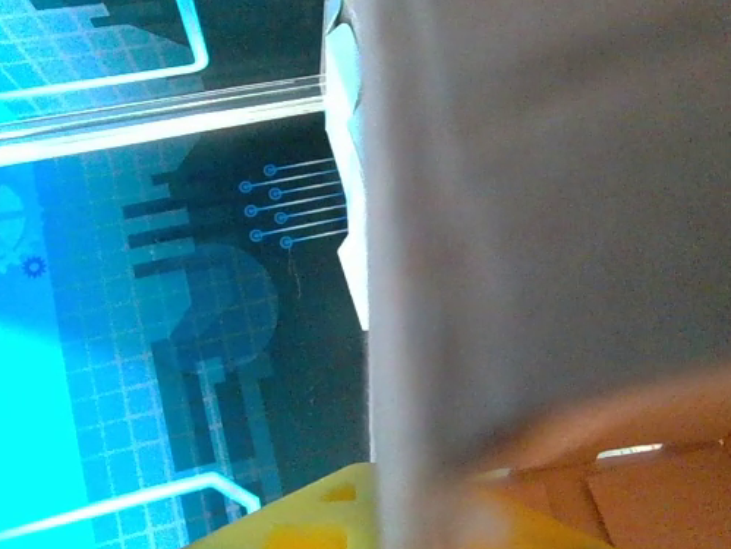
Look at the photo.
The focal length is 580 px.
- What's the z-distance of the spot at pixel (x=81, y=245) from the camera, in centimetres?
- Around 78.7cm.
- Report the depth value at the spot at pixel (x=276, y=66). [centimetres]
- Depth: 79.0cm.
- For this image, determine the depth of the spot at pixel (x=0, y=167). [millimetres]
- Around 797mm.
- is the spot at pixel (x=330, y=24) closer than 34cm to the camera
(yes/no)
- No
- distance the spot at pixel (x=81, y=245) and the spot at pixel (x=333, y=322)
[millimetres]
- ~357mm
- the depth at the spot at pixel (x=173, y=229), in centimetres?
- The depth is 80.3cm.
